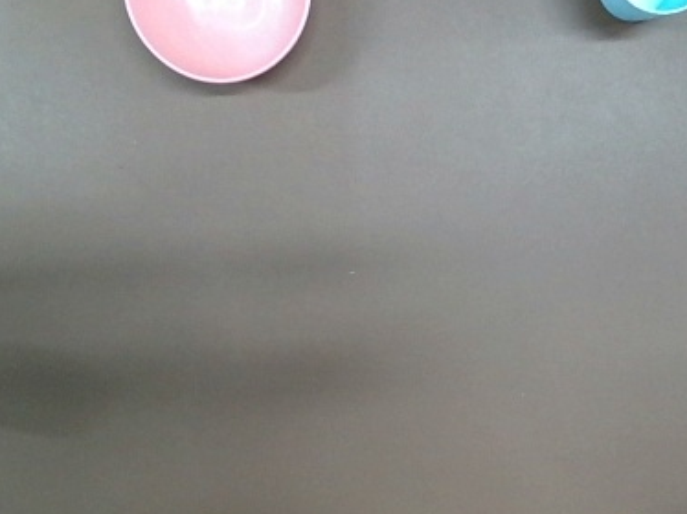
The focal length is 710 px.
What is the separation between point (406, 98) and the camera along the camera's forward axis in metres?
0.569

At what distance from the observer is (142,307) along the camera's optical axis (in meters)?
0.623

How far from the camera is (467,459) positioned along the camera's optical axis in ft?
1.986

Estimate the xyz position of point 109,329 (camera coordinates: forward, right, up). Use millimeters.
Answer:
(630, -195, -62)

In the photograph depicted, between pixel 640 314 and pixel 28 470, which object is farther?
pixel 28 470

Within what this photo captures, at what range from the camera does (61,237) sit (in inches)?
24.54

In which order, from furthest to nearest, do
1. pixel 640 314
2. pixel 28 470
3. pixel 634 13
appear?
pixel 28 470, pixel 640 314, pixel 634 13

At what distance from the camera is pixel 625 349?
1.881ft

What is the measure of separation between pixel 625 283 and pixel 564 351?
0.250 feet

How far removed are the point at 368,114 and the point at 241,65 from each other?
0.339ft

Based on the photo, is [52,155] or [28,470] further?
[28,470]

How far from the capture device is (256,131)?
58.9cm

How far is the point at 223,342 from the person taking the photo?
0.618 metres

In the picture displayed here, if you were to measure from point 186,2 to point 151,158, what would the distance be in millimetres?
126

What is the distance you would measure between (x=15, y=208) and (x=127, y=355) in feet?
0.493

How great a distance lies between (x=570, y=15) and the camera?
21.36 inches

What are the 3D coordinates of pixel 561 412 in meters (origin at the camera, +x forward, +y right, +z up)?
(0.588, 0.187, -0.133)

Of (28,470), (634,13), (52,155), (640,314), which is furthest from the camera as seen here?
(28,470)

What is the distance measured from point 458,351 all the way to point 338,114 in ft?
0.716

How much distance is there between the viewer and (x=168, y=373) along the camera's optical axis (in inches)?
24.76

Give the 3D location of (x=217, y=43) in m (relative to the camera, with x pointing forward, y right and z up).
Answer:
(0.568, -0.095, 0.165)

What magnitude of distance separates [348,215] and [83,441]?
0.306 m

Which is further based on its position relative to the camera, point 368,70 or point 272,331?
point 272,331
